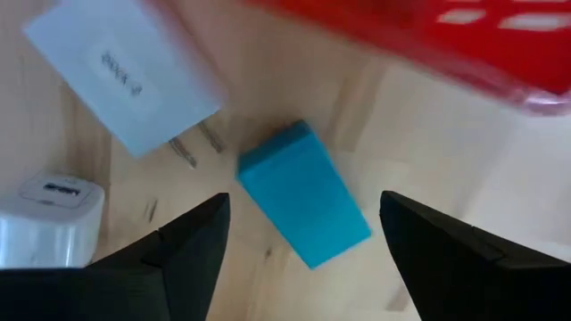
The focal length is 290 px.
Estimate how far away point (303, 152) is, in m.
0.11
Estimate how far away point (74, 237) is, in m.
0.11
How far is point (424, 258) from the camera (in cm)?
8.0
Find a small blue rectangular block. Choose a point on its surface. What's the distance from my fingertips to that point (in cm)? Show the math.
Where the fingertips would meet: at (312, 206), depth ≈ 10.9 cm
Small blue rectangular block: at (288, 176), depth ≈ 11.5 cm
Ahead = object depth − fingertip depth = 11.5 − 10.9 = 0.6 cm
Right of the fingertips ≈ -0.9 cm
Down from the fingertips ≈ -1.1 cm
Straight-line distance = √(ahead² + right² + down²) = √(0.6² + (-0.9)² + (-1.1)²) = 1.5 cm
